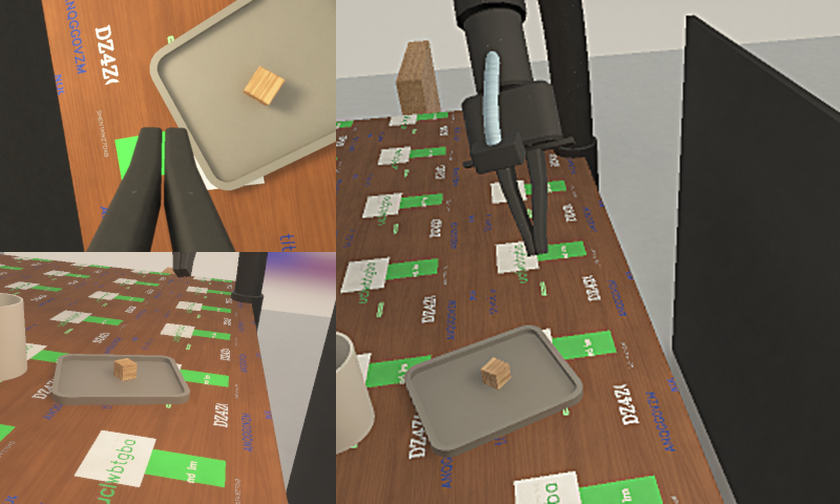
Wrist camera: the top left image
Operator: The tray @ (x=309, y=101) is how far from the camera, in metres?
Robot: Roughly 0.233 metres.
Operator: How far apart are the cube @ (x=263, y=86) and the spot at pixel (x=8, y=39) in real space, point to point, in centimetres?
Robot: It comes to 66.2 centimetres.
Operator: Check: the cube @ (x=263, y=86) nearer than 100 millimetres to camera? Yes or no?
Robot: No.
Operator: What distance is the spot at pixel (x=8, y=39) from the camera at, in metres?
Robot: 0.656 metres from the camera.
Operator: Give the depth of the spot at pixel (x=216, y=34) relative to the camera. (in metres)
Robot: Roughly 0.246 metres.
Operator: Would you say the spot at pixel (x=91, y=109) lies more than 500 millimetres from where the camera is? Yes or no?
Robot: No.
